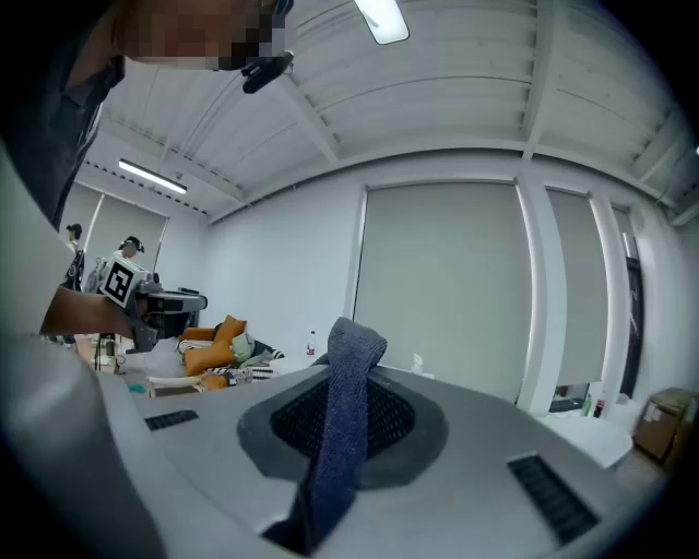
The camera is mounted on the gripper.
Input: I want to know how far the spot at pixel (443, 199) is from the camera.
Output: Somewhere near 1350 millimeters.
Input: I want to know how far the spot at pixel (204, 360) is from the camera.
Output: Somewhere near 1206 millimeters.
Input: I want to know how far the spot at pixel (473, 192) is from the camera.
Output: Somewhere near 1232 millimeters.
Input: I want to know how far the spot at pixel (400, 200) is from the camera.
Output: Somewhere near 1542 millimeters.
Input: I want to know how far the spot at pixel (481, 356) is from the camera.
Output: Somewhere near 1024 millimeters.
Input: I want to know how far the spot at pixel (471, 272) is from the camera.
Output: Somewhere near 1169 millimeters.
